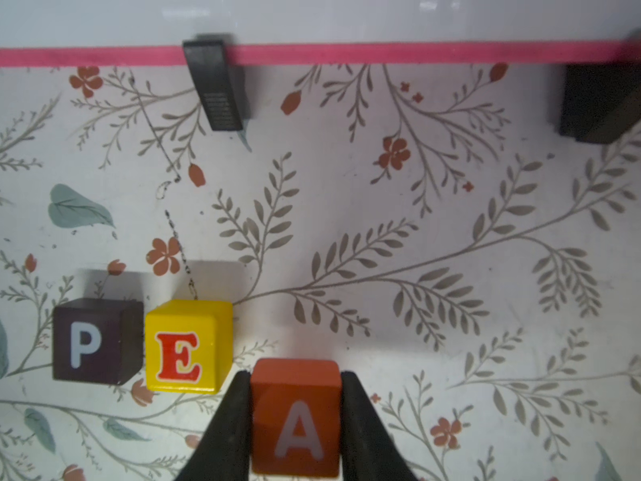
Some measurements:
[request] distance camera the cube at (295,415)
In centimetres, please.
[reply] Close to 8.2 centimetres.
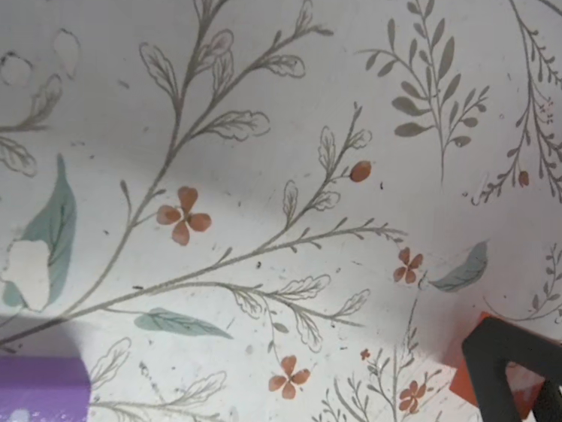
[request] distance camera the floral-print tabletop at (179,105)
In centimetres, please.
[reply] Close to 12.9 centimetres.
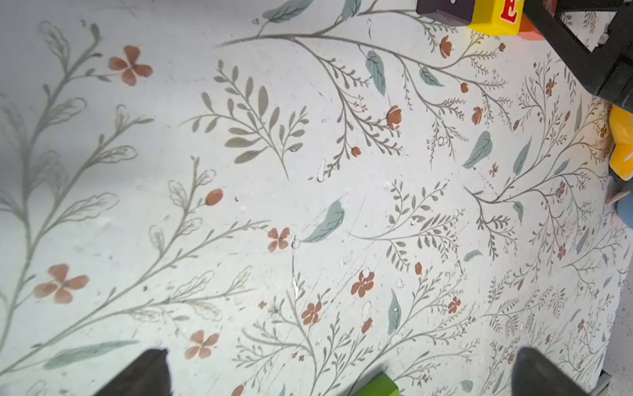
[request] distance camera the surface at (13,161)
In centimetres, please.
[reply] Close to 12.2 centimetres.
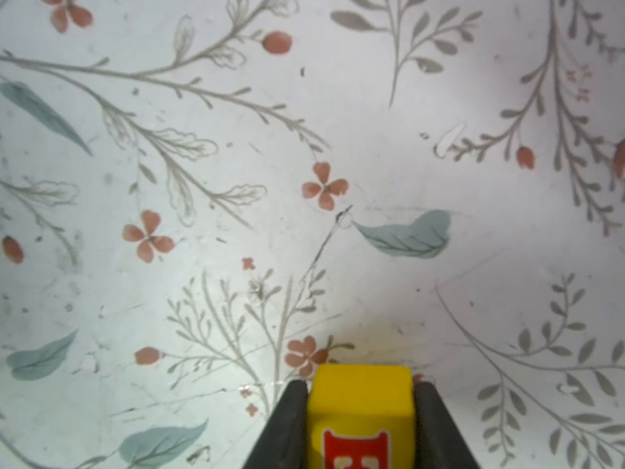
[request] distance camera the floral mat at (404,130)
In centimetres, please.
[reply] Close to 9.1 centimetres.
